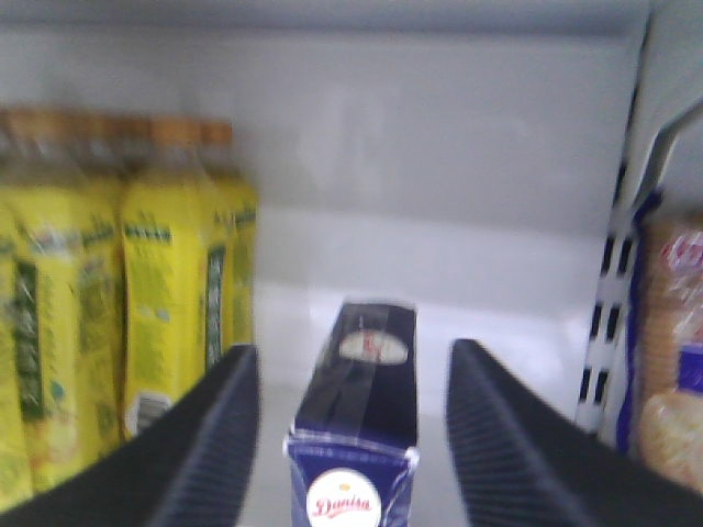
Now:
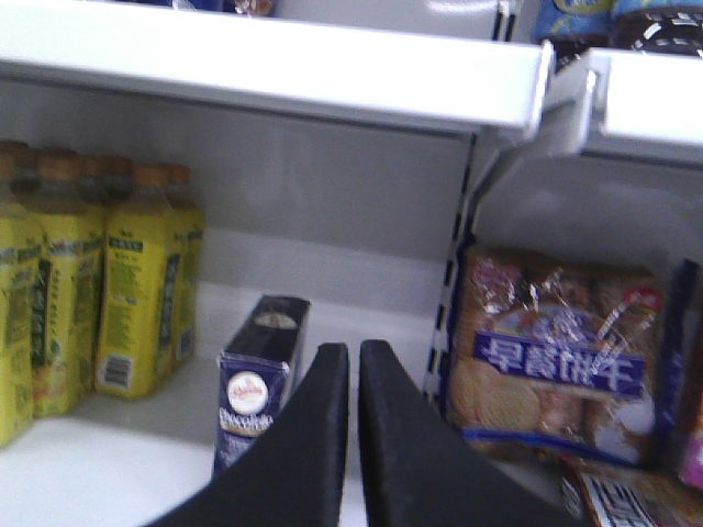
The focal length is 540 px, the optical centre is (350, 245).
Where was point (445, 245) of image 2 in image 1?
[602, 210]
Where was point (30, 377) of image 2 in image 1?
[21, 438]
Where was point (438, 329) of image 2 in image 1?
[594, 340]
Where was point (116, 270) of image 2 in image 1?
[139, 273]
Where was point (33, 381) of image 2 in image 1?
[29, 442]
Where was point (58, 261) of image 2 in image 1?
[47, 265]
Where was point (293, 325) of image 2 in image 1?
[402, 355]
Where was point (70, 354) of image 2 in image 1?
[81, 398]
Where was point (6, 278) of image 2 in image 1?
out of view
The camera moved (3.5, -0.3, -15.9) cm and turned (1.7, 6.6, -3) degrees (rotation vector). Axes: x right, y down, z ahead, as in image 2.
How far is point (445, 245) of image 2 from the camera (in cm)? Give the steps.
In image 1: (602, 210)
Lens distortion: small
Corrected for the turn = (602, 210) rotated by (-1.7, -6.6, 3) degrees = (531, 238)
Disparity in x = 531 - 445 = 86 px
Pixels from centre = 531 - 350 = 181 px
Depth = (focal length × move right - pixels from centre × move ahead) / disparity = (540 × 3.5 - 181 × (-15.9)) / 86 = (1890 - (-2877.9)) / 86 = 4767.9 / 86 = 55.4 cm
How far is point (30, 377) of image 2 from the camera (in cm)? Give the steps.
In image 1: (21, 438)
Lens distortion: small
Corrected for the turn = (21, 438) rotated by (-1.7, -6.6, 3) degrees = (-87, 453)
Disparity in x = -87 - 30 = -117 px
Pixels from centre = -87 - 350 = -437 px
Depth = (focal length × move right - pixels from centre × move ahead) / disparity = (540 × 3.5 - (-437) × (-15.9)) / (-117) = (1890 - 6948.3) / (-117) = -5058.3 / (-117) = 43.2 cm
